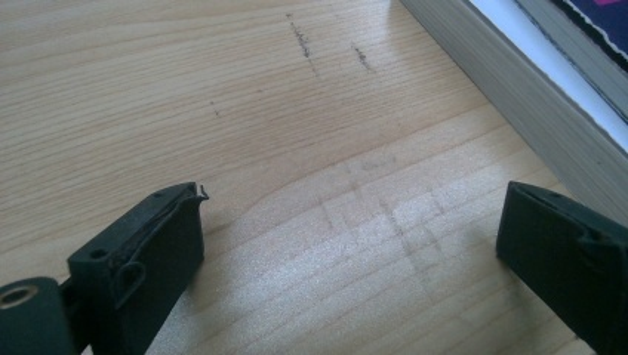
<question>What's the distance to point (138,169) from the camera position?</question>
<answer>4.5 in</answer>
<question>need distance point (138,169) to point (331,92)</question>
<answer>3.0 in</answer>
<question>How far apart, point to point, are point (523,200) and point (522,231)?</question>
<answer>0.3 in</answer>
